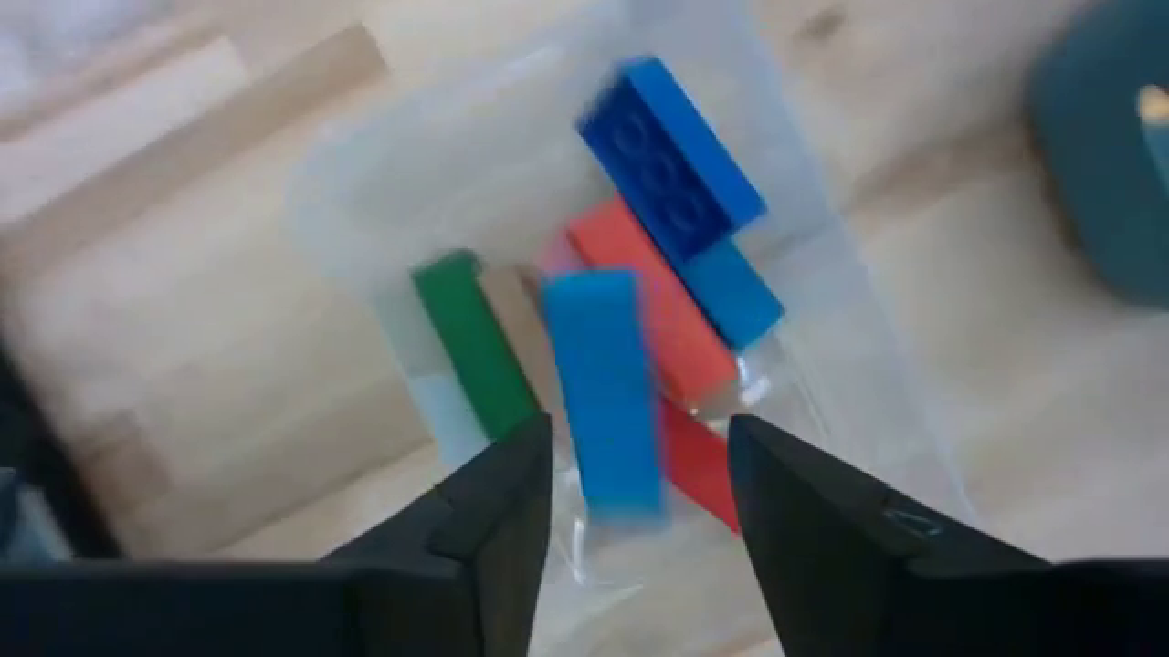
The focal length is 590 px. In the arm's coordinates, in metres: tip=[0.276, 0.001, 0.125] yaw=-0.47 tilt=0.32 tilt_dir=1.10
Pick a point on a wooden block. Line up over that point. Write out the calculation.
Wooden block: at (691, 356)
Going straight down, the gripper lands at: (616, 370)
Offset right in the picture ≈ 0.026 m
Offset up in the picture ≈ 0.008 m
Picture right, in the arm's axes = (cos(yaw), sin(yaw)) = (cos(-0.47), sin(-0.47)) = (0.892, -0.453)
Picture up, in the arm's axes = (-sin(yaw), cos(yaw)) = (0.453, 0.892)
Move = offset right · picture right + offset up · picture up = 0.026 · (0.892, -0.453) + 0.008 · (0.453, 0.892) = (0.027, -0.005) m
New position = tip + move = (0.276, 0.001) + (0.027, -0.005) = (0.303, -0.004) m
Length of the move = √(0.027² + (-0.005)²) = 0.027 m
Lined up before moving (within 0.02 m)? 0.027 ≥ 0.02, so no
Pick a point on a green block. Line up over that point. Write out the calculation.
Green block: at (488, 373)
Going straight down, the gripper lands at: (616, 370)
Offset right in the picture ≈ -0.049 m
Offset up in the picture ≈ 0.001 m
Picture right, in the arm's axes = (cos(yaw), sin(yaw)) = (cos(-0.47), sin(-0.47)) = (0.892, -0.453)
Picture up, in the arm's axes = (-sin(yaw), cos(yaw)) = (0.453, 0.892)
Move = offset right · picture right + offset up · picture up = -0.049 · (0.892, -0.453) + 0.001 · (0.453, 0.892) = (-0.043, 0.023) m
New position = tip + move = (0.276, 0.001) + (-0.043, 0.023) = (0.233, 0.024) m
Length of the move = √((-0.043)² + 0.023²) = 0.049 m
Lined up before moving (within 0.02 m)? 0.049 ≥ 0.02, so no
